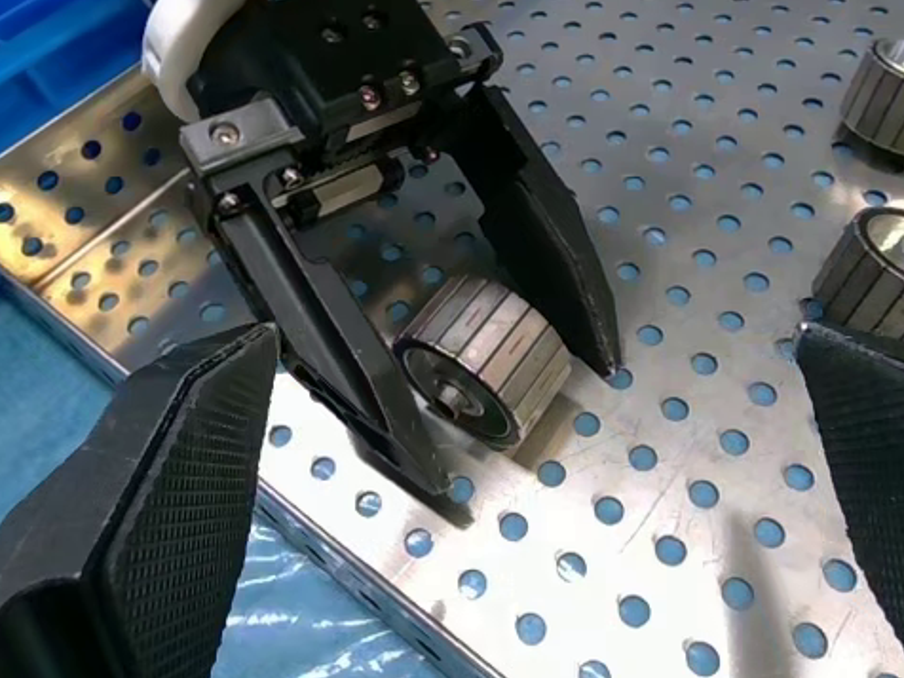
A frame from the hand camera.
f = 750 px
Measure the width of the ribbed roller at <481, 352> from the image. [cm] It's about 3.3 centimetres across.
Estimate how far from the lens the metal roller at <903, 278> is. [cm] About 16.2 centimetres from the camera.
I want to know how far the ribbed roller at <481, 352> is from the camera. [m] Around 0.149 metres.
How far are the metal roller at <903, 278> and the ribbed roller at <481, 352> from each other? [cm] They're about 9.5 centimetres apart.
